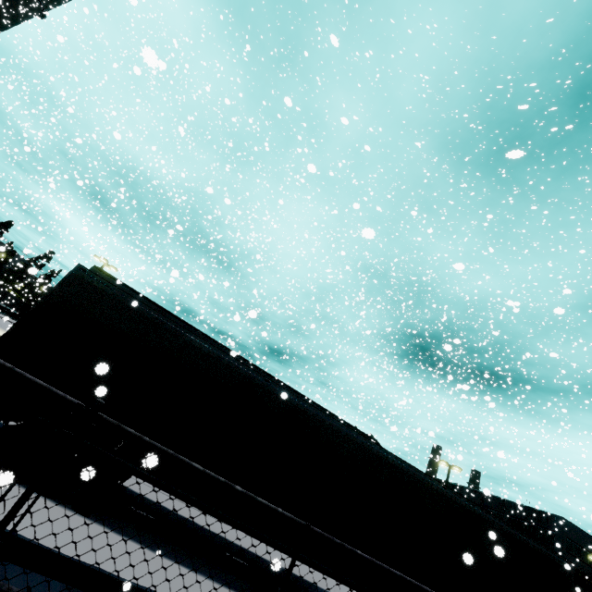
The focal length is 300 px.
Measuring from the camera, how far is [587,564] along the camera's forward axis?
150 ft

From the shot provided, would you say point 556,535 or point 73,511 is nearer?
point 73,511

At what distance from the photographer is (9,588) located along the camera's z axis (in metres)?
1.85

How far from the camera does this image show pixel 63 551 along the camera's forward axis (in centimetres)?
410

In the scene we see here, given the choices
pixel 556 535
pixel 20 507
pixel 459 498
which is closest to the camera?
pixel 20 507

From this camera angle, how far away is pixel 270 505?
2535 millimetres

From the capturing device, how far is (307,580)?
841 cm

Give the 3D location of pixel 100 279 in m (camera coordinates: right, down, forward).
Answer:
(-4.34, -0.36, 6.57)

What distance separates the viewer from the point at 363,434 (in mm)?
28781

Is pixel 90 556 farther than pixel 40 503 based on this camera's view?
No

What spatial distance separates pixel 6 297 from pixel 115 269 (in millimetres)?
50788

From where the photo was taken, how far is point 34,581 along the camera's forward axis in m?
4.06

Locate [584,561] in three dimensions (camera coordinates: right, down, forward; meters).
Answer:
(44.41, 40.99, 45.62)

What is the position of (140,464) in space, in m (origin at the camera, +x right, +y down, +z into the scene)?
(-3.02, 3.27, 5.74)

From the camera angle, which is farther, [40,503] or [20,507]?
[40,503]

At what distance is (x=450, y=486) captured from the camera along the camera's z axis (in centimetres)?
6481

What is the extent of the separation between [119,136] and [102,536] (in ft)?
30.7

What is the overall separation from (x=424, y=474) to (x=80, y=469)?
782 centimetres

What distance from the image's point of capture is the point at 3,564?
1.87m

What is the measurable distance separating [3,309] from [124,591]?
81.0 metres

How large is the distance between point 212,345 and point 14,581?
172 inches

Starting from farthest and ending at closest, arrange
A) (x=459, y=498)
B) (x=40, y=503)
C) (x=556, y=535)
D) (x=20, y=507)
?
(x=556, y=535)
(x=459, y=498)
(x=40, y=503)
(x=20, y=507)

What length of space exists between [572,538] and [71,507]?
7095cm
